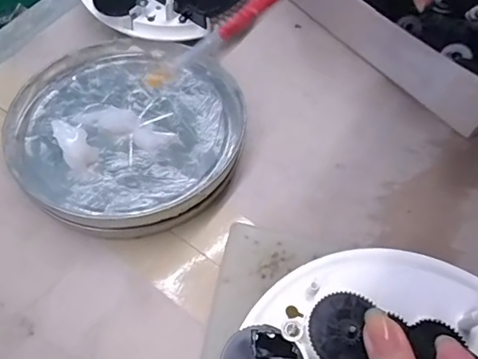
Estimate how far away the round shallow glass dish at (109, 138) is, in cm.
26.1
